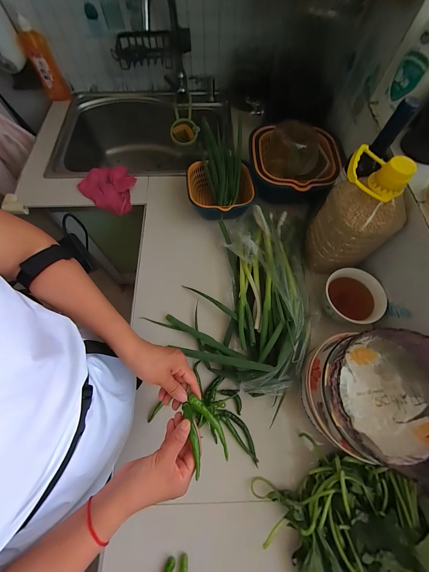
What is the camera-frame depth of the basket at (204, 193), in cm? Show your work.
Opposite edges: (187, 190), (254, 190)
Real size parallel to the image plane ≈ 18.9 cm
Size in pixels = 254 − 187 = 67 px
Focal length ≈ 230 px
Distance from the camera = focal length × real size ÷ size in pixels = 230 × 18.9 ÷ 67 = 64.9 cm
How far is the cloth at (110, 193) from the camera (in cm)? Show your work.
Opposite edges: (77, 185), (134, 185)
Real size parallel to the image plane ≈ 17.0 cm
Size in pixels = 134 − 77 = 57 px
Distance from the camera = focal length × real size ÷ size in pixels = 230 × 17.0 ÷ 57 = 68.6 cm
